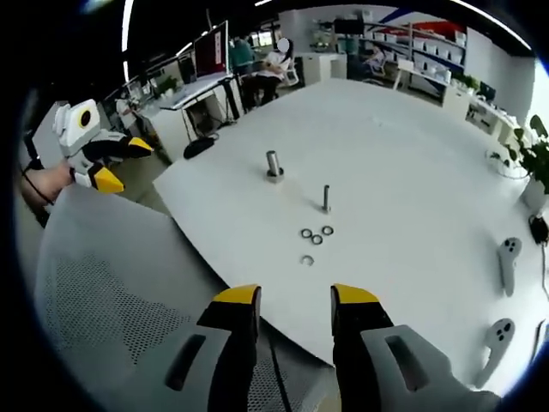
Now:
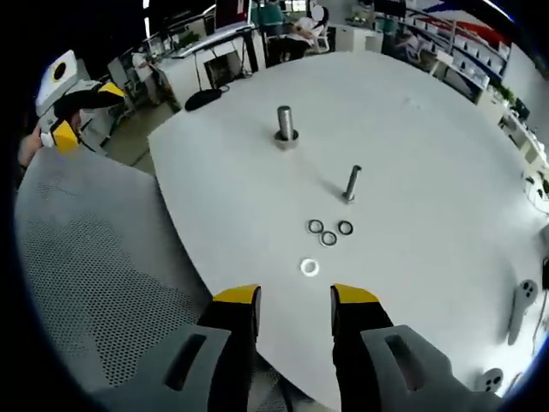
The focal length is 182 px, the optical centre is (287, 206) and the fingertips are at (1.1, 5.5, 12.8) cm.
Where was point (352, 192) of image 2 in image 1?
[328, 205]
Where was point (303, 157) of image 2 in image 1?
[289, 186]
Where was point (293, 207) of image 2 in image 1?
[288, 222]
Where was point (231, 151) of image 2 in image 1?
[233, 189]
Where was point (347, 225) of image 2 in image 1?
[329, 228]
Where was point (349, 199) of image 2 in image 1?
[327, 210]
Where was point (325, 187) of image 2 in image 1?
[310, 205]
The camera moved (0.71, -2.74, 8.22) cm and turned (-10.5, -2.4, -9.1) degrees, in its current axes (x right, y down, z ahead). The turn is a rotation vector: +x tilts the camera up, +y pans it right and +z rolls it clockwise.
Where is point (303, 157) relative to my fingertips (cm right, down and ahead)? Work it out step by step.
Same point in image 1: (289, 186)
Lens distortion: small
Without the rotation = (289, 186) rotated by (10.5, 2.4, 9.1) degrees = (303, 152)
Disparity in y = 152 − 157 = -5 px, too small to triangulate
Depth ≈ 25.7 cm
Right of the camera ≈ 2.2 cm
Down from the camera ≈ -7.1 cm
Offset = (right, down, depth) − fingertips = (2.2, -7.1, 25.7) − (1.1, 5.5, 12.8) = (1.1, -12.6, 12.9) cm
Between the fingers? no
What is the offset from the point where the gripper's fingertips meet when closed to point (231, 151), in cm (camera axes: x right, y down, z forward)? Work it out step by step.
Same point in image 1: (233, 189)
Lens distortion: too large to triangulate
Depth ≈ 28.1 cm
Right of the camera ≈ -9.4 cm
Down from the camera ≈ -9.0 cm
Offset = (right, down, depth) − fingertips = (-9.4, -9.0, 28.1) − (1.1, 5.5, 12.8) = (-10.5, -14.5, 15.3) cm
Between the fingers? no
